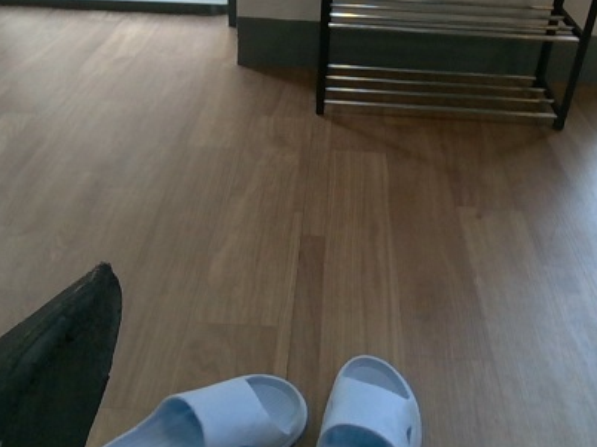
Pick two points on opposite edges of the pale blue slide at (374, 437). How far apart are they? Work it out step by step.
True span ≈ 10.4 cm
Opposite edges: (321, 429), (421, 445)
Apparent span = √((421 − 321)² + (445 − 429)²) = 101 px
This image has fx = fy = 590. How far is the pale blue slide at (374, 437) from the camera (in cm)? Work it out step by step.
Depth = focal length × true span ÷ apparent span = 590 × 10.4 ÷ 101 = 60.8 cm
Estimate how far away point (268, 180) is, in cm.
102.8
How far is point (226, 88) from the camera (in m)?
1.372
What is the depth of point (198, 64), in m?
1.500
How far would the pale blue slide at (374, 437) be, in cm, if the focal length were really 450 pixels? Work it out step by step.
Depth = focal length × true span ÷ apparent span = 450 × 10.4 ÷ 101 = 46.3 cm
